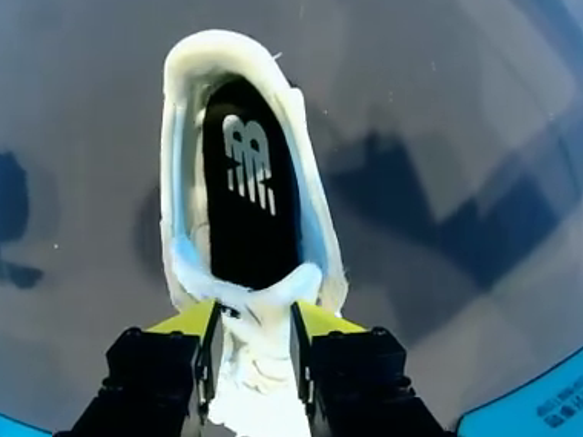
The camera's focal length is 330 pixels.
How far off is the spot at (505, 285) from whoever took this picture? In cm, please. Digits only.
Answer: 26.5
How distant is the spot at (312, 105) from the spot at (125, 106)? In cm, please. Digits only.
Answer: 14.5
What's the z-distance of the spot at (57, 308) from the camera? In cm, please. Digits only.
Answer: 23.2
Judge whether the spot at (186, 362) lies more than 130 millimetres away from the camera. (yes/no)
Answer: No.
